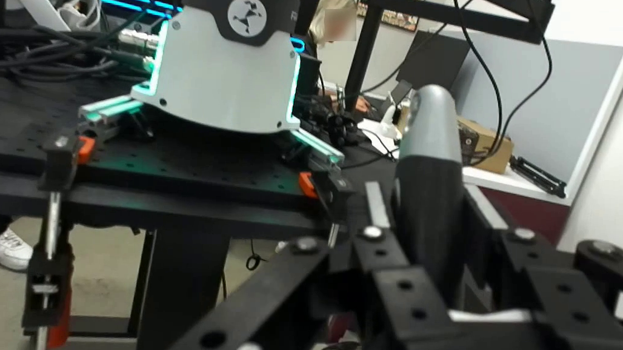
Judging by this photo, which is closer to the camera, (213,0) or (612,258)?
(612,258)

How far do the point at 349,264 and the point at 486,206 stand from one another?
55mm

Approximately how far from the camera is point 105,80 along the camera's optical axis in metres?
0.61

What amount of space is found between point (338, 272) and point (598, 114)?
1.73m

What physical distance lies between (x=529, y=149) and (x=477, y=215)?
1.86m

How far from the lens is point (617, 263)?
11.1cm

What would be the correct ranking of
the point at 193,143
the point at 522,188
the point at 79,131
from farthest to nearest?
the point at 522,188, the point at 193,143, the point at 79,131

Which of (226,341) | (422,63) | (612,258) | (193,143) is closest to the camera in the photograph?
(226,341)

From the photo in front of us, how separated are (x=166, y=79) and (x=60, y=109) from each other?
10.8 centimetres

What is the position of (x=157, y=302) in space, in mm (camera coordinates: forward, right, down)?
(454, -152, 126)

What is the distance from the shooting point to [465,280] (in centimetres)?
14.0

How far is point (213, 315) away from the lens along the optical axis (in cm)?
9.4

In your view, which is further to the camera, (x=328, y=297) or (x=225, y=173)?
(x=225, y=173)

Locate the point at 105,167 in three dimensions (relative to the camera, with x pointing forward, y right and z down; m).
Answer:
(0.346, -0.155, -0.006)

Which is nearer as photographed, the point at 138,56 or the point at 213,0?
the point at 213,0

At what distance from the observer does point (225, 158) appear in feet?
1.43

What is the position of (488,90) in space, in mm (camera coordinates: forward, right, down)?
(2117, 868, -414)

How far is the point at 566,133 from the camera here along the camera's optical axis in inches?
64.17

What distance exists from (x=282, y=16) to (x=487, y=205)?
1.137 feet

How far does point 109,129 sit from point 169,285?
0.530 ft

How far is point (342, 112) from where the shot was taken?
653mm

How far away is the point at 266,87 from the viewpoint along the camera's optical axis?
45.3 centimetres

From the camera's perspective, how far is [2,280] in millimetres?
1478
